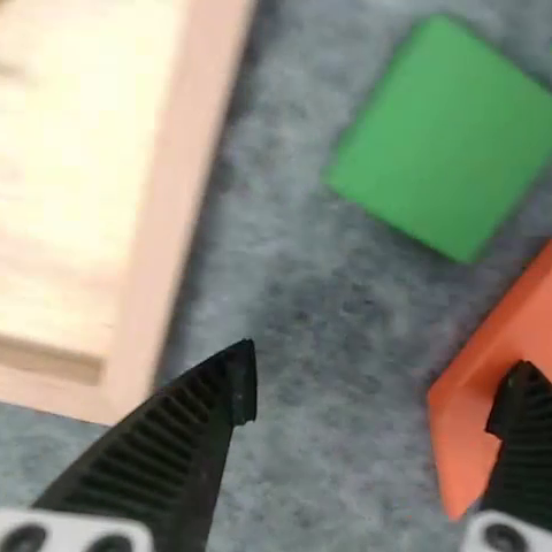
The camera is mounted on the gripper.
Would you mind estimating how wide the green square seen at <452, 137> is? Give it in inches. About 1.5 inches, judging by the image.
